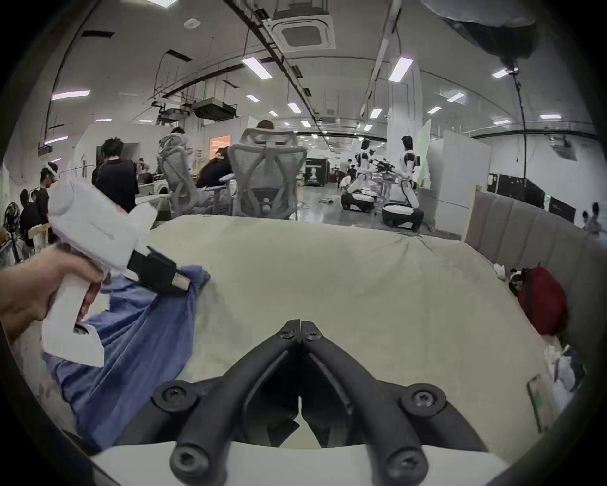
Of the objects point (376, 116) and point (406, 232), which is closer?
point (406, 232)

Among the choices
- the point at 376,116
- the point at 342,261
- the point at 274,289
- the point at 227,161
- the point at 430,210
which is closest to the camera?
the point at 274,289

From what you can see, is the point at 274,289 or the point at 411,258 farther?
the point at 411,258

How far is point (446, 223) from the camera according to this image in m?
2.41

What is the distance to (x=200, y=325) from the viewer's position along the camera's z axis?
311 mm

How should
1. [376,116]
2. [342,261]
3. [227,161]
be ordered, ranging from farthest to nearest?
[376,116], [227,161], [342,261]

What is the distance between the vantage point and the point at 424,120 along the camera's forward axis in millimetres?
4359

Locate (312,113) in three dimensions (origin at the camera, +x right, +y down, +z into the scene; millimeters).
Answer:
(368, -5498, 6343)

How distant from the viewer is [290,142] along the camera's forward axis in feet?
3.27

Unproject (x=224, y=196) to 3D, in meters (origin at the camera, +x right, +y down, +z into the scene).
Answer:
(-0.761, -0.454, 1.585)

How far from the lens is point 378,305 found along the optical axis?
1.307ft

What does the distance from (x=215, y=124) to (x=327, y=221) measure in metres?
6.61

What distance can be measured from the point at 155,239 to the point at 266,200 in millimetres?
732

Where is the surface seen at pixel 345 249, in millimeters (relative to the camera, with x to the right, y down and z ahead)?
(164, 26, 697)

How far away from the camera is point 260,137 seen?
93.3cm

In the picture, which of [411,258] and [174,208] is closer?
[411,258]

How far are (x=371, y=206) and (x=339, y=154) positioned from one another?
4338mm

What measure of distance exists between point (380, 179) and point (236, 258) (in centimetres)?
329.6

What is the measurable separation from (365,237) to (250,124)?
697.5cm

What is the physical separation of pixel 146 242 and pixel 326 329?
0.91 metres

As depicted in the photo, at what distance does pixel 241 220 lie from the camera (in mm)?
1026

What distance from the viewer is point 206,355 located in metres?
0.25

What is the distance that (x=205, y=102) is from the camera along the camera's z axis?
14.051ft
